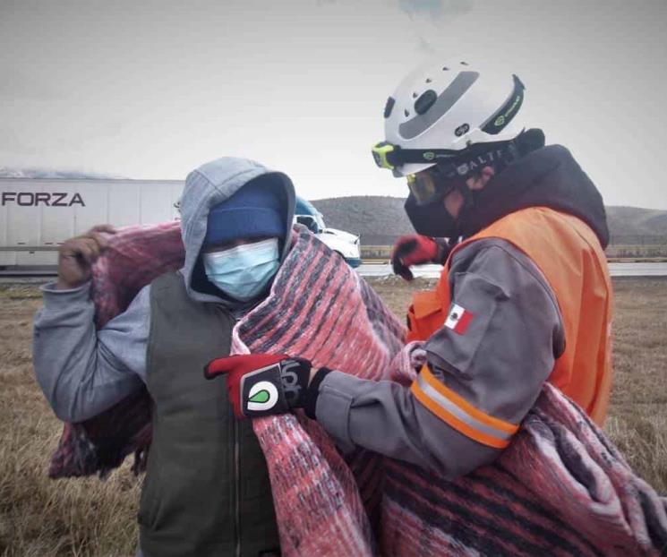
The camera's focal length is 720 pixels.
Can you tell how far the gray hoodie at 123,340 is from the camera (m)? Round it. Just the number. 1.37
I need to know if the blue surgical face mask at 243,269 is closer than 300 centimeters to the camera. yes
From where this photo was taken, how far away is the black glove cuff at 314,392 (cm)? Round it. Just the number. 118
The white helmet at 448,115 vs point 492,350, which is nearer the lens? point 492,350
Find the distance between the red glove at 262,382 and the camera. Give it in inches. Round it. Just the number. 47
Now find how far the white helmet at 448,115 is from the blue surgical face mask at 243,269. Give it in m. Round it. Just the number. 0.48
